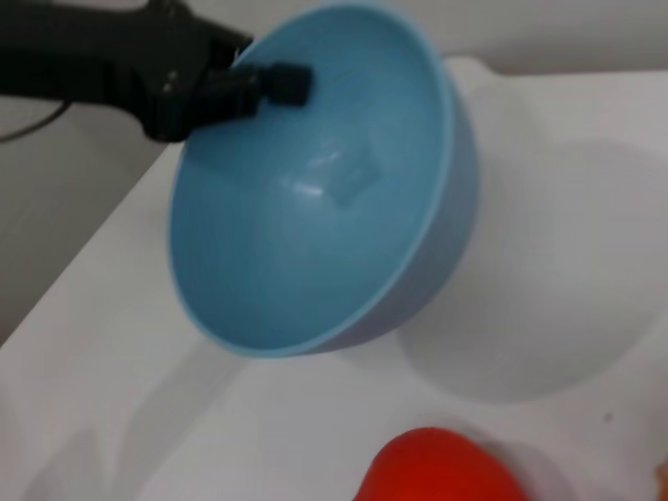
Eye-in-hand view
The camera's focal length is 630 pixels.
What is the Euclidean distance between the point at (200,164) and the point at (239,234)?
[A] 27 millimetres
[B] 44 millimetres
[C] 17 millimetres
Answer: B
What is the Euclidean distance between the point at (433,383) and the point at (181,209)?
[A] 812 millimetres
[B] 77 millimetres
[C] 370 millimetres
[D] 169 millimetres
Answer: D
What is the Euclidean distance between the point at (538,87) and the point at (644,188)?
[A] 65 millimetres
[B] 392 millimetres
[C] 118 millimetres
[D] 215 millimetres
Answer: C
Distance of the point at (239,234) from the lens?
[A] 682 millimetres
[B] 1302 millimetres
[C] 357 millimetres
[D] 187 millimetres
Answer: C
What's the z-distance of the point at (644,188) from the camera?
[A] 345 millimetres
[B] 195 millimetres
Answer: A
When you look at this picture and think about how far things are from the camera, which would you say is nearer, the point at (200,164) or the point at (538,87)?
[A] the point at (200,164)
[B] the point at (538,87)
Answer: A
